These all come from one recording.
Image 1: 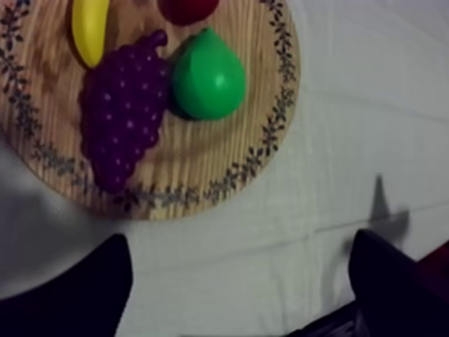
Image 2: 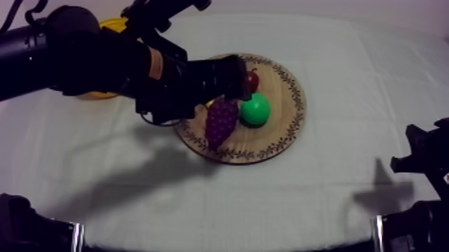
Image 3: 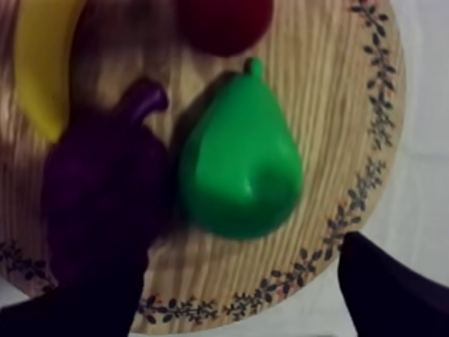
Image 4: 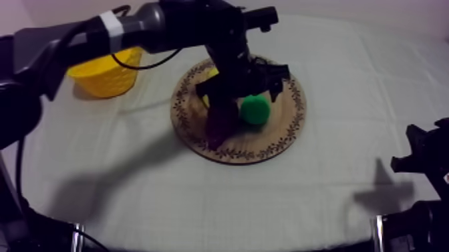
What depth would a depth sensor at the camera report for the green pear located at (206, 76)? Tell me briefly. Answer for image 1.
Estimated at 27.9 cm.
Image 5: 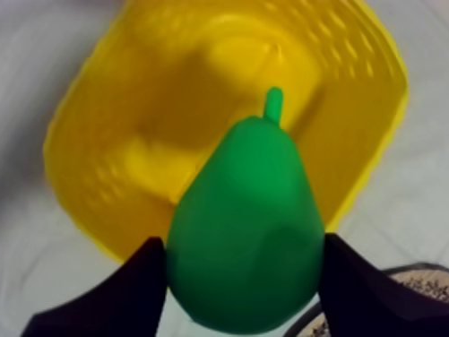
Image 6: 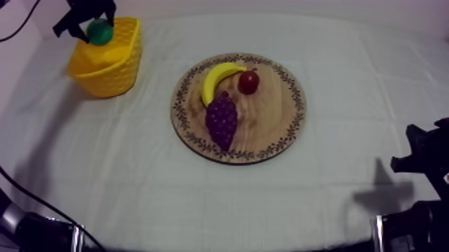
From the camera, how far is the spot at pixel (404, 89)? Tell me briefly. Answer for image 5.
Its depth is about 20.6 cm.
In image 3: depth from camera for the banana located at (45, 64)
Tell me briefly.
14.5 cm or so.
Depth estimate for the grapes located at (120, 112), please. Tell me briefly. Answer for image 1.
It's 25.4 cm away.
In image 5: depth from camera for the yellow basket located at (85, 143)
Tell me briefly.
I'd estimate 24.6 cm.
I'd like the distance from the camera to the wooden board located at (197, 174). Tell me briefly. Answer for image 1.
Approximately 33.1 cm.
